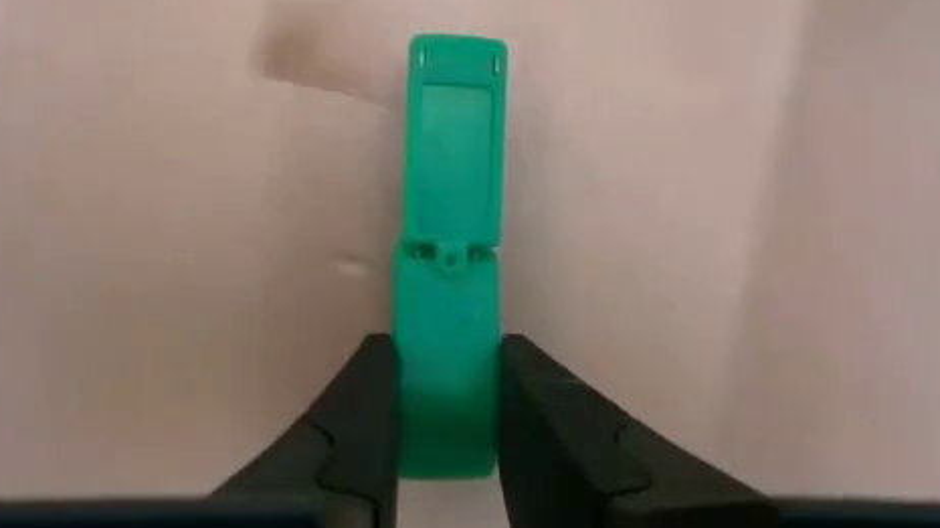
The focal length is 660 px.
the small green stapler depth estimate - 4 inches
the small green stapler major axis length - 3 inches
